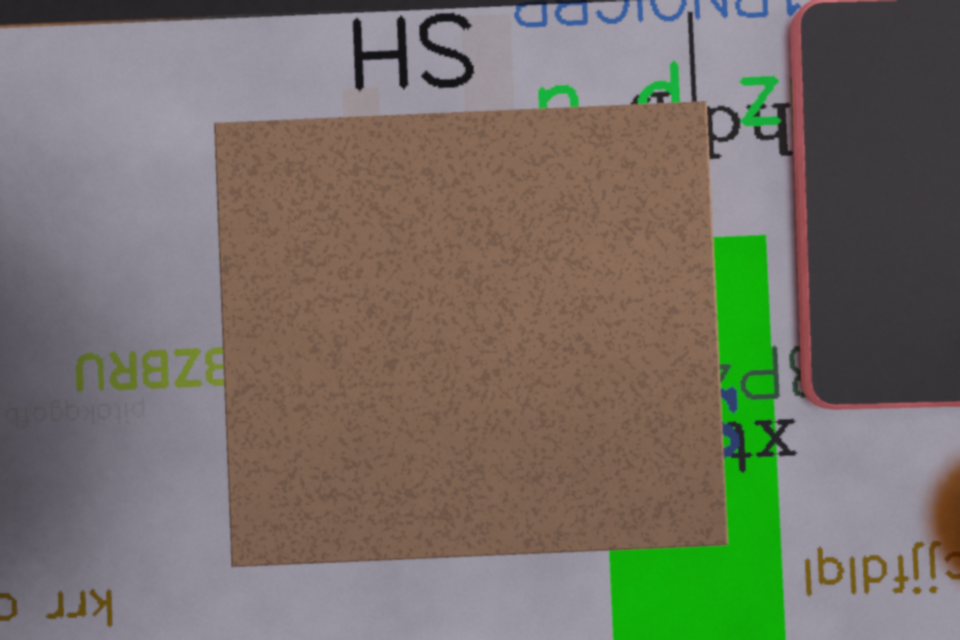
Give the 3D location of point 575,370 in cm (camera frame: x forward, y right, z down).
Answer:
(37.3, 3.2, 1.7)

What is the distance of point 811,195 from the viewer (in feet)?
1.366

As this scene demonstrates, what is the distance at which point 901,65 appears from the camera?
417 millimetres

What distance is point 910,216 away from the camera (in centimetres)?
41.6

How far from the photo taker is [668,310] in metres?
0.373

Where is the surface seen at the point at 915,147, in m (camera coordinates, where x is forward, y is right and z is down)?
(0.417, 0.162, -0.064)

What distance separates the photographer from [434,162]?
0.374 metres

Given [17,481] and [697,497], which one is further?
[17,481]

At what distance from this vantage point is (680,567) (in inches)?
16.60

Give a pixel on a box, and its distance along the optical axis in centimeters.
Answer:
(469, 334), 37.3 centimeters

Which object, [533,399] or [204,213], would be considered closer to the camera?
[533,399]

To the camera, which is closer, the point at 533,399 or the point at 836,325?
the point at 533,399

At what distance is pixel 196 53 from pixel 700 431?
9.23 inches

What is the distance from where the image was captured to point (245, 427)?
0.372m

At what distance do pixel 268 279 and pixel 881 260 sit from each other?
0.735 ft

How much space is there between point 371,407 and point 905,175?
0.216 m

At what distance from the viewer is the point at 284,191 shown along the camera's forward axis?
0.374 metres

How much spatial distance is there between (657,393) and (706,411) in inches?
0.68
